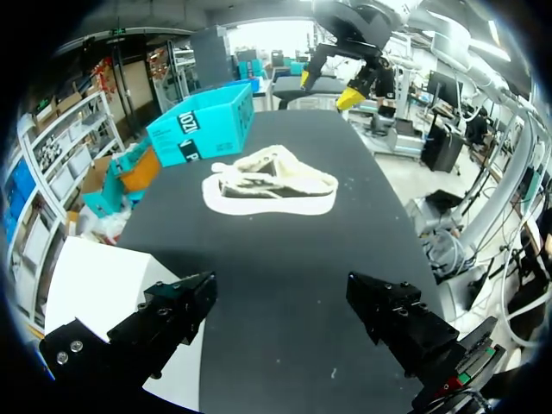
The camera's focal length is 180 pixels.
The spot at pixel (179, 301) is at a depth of 6 cm.
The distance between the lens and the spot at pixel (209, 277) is 9 cm.
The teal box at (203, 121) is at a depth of 42 cm.
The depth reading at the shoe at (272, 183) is 29 cm.
